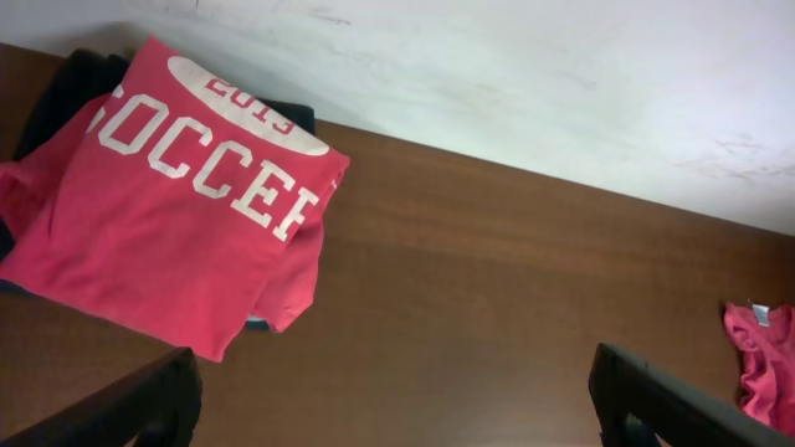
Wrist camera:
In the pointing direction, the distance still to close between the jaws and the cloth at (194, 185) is 0.22 m.
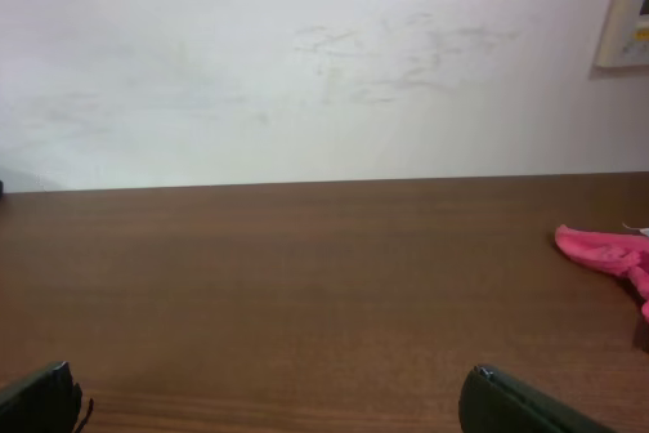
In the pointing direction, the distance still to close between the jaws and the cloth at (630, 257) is 0.25 m.
